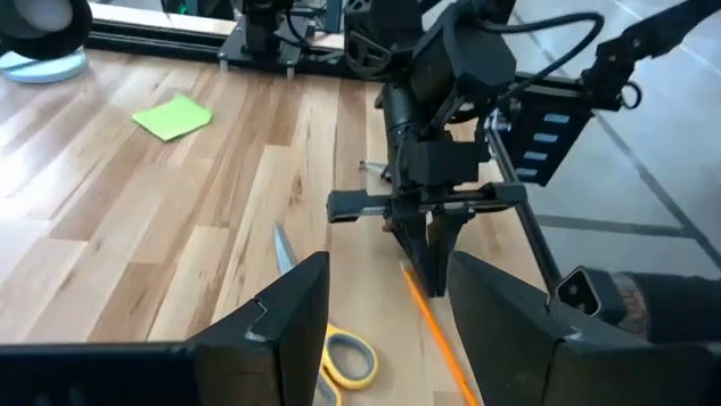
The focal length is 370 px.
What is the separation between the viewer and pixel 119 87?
0.531 m

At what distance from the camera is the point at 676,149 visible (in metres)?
2.318

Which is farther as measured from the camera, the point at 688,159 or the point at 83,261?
the point at 688,159

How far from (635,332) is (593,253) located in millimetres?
1522

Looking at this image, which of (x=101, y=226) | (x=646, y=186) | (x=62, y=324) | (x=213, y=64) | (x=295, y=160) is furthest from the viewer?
(x=646, y=186)

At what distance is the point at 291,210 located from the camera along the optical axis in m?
0.405

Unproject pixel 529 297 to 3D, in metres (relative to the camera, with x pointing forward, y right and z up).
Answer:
(0.076, 0.035, -0.019)

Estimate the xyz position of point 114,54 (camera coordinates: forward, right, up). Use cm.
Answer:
(59.4, -39.7, 24.0)

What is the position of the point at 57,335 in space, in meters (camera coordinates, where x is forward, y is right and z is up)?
(0.283, -0.235, -0.103)

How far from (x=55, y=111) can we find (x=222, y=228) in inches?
12.16

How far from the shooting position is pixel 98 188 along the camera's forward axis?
392 millimetres

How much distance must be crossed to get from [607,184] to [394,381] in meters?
2.147

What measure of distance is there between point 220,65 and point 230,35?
0.067m

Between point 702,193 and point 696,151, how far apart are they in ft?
1.616

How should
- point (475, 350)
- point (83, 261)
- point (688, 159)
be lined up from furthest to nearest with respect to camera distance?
point (688, 159) → point (83, 261) → point (475, 350)

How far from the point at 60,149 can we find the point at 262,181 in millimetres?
236

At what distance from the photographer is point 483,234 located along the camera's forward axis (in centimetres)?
41.4

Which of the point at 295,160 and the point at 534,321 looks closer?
the point at 534,321

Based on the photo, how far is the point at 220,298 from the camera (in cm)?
32.3

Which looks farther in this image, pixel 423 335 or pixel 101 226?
pixel 101 226

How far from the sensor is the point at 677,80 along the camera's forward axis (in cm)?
312.8

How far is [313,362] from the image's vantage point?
85mm

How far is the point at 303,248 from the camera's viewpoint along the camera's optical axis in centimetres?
37.1
